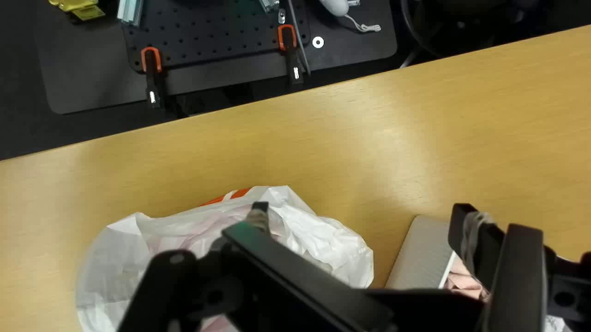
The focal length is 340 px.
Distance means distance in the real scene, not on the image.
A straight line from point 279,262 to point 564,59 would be 0.69 m long.
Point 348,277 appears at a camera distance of 0.45 m.
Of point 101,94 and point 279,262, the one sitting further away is point 101,94.
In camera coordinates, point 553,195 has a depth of 0.57 m.
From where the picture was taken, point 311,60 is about 0.59 m away.
